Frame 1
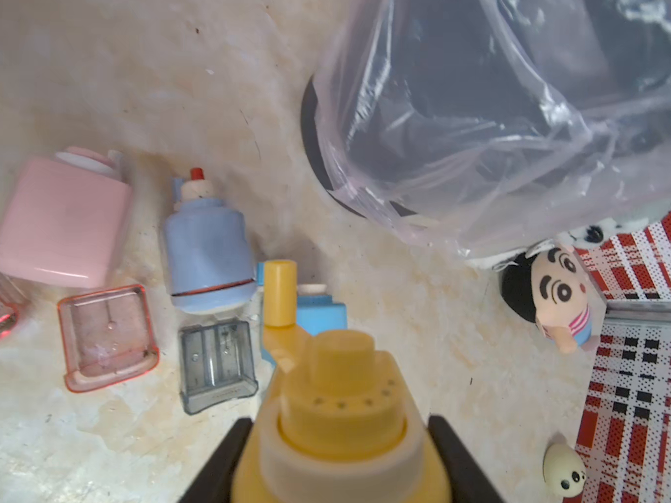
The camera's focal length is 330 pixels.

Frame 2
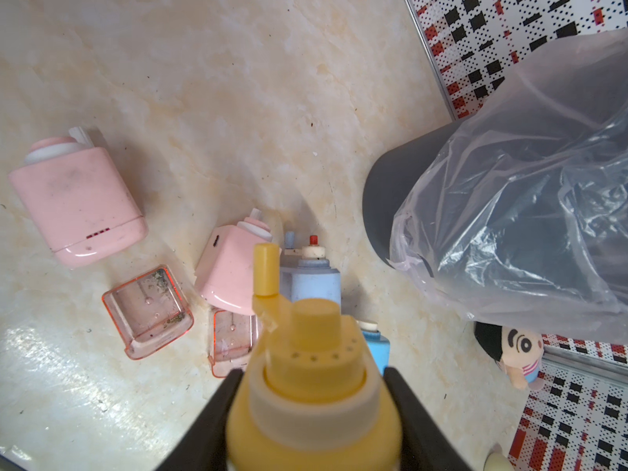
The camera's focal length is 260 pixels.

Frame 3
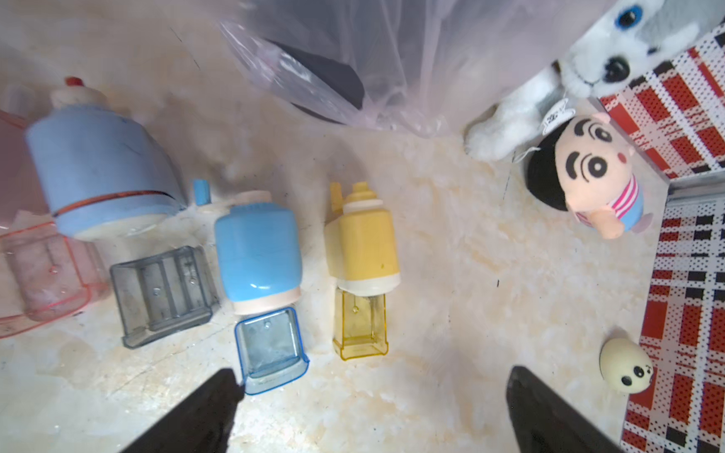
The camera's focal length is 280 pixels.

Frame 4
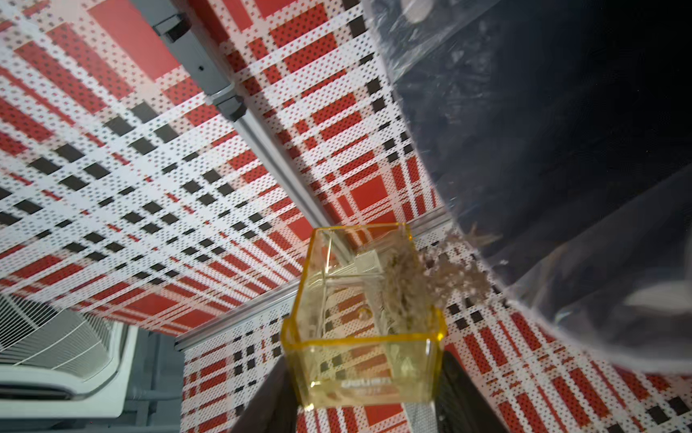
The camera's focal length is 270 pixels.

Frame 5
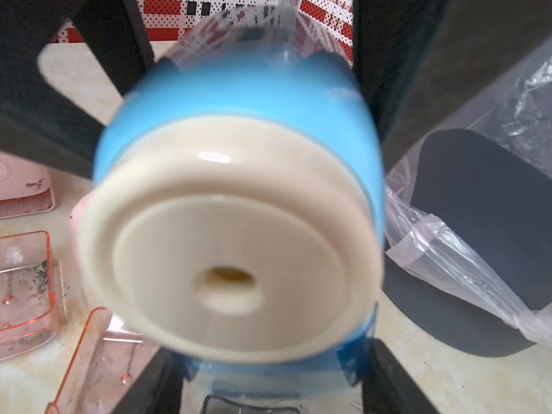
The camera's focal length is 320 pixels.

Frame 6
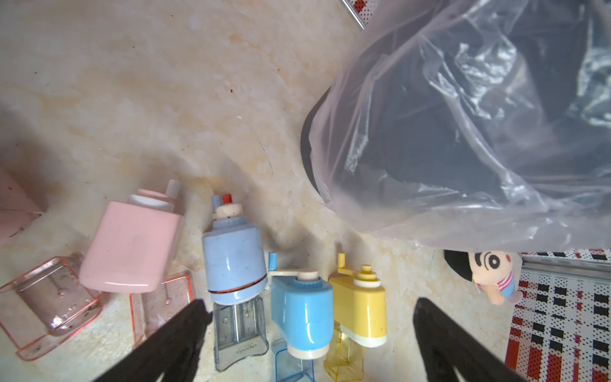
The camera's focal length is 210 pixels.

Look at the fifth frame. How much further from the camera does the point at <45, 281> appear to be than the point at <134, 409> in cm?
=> 14.5 cm
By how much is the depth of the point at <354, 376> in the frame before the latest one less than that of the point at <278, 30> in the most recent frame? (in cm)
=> 26.0 cm
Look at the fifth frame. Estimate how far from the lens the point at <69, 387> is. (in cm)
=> 18.3 cm
